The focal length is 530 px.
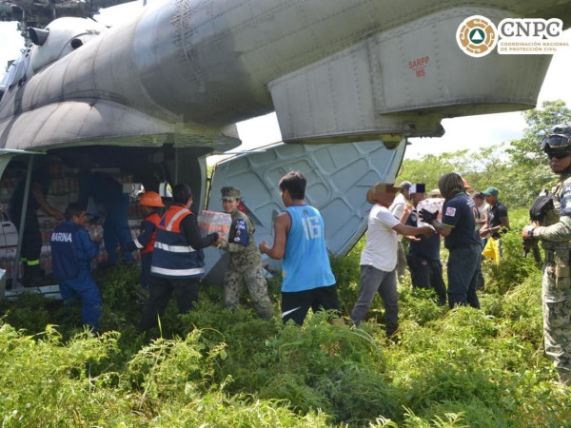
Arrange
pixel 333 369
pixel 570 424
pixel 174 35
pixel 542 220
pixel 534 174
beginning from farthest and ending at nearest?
pixel 534 174 → pixel 174 35 → pixel 542 220 → pixel 333 369 → pixel 570 424

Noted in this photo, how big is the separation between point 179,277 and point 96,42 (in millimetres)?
3004

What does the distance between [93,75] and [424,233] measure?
3955 mm

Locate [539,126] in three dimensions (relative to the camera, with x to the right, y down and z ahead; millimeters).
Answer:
(10329, -3587, 21681)

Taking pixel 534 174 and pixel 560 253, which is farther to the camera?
pixel 534 174

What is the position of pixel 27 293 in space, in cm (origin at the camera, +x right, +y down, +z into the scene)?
(-304, 93, 613)

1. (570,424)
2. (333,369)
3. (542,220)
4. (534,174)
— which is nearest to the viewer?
(570,424)

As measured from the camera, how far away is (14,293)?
6210mm

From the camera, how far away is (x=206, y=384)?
3.81 metres

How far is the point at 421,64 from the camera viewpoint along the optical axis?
3.72 meters

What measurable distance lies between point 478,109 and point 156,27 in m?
3.16

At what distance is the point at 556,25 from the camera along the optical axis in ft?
11.9

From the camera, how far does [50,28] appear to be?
23.5ft

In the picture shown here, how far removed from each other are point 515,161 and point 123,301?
65.6ft

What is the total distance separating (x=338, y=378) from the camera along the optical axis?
341 centimetres

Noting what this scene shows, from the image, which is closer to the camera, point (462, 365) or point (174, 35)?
point (462, 365)

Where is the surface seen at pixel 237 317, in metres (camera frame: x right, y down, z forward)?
(-0.44, 0.95, 4.82)

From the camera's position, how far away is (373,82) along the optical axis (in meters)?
3.99

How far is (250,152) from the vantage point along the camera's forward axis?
24.6ft

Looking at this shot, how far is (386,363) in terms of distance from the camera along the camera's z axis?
159 inches

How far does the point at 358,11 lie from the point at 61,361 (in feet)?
10.4

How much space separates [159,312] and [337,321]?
1.76m
